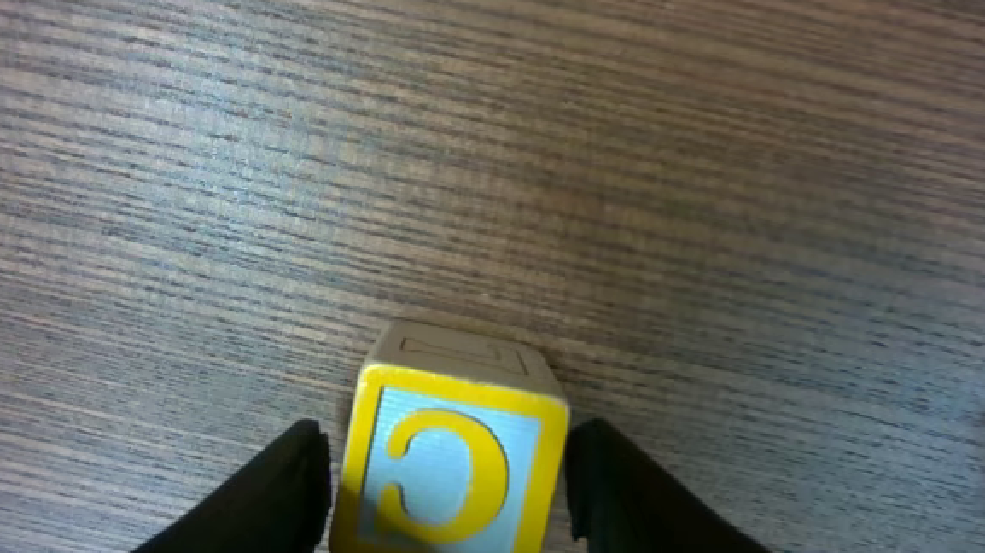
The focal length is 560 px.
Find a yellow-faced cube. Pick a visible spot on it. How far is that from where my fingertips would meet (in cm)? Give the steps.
Where the fingertips would meet: at (453, 448), depth ≈ 9.5 cm
Yellow-faced cube: at (461, 410), depth ≈ 8.4 cm
Forward = object depth - fingertip depth = 8.4 - 9.5 = -1.1 cm
Right of the fingertips ≈ 0.1 cm
Down from the fingertips ≈ -1.0 cm
Total distance = √(forward² + right² + down²) = √((-1.1)² + 0.1² + (-1.0)²) = 1.5 cm
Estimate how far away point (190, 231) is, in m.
0.108
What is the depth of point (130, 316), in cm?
10.9
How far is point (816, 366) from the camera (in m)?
0.109
